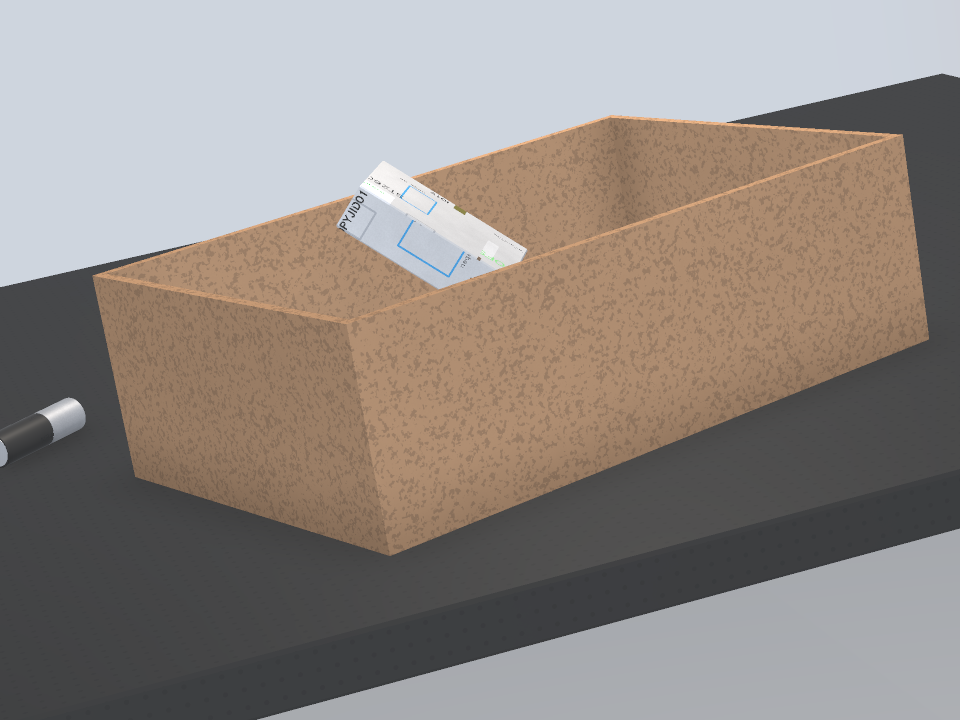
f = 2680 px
farther one between the point at (756, 120) and the battery at (40, 430): the point at (756, 120)
the point at (312, 497) depth: 1.37 m
sensor-to-point at (37, 481) distance: 1.56 m
depth of the box at (424, 230): 1.45 m
dist the box at (424, 230) to the battery at (40, 430): 0.31 m
straight-line distance the point at (821, 372) to the point at (312, 497): 0.30 m
3D dist the point at (658, 436) to the point at (347, 514): 0.18 m
the point at (534, 267) camera range: 1.36 m
